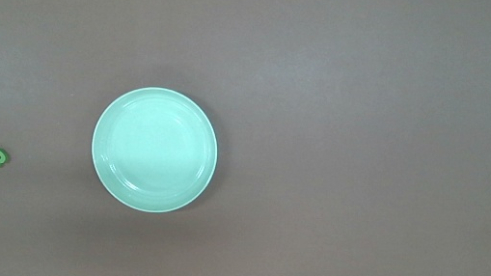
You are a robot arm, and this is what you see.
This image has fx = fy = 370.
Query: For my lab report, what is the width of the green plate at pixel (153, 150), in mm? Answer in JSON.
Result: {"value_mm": 199}
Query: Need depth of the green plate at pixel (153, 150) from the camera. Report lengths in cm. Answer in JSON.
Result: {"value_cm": 61}
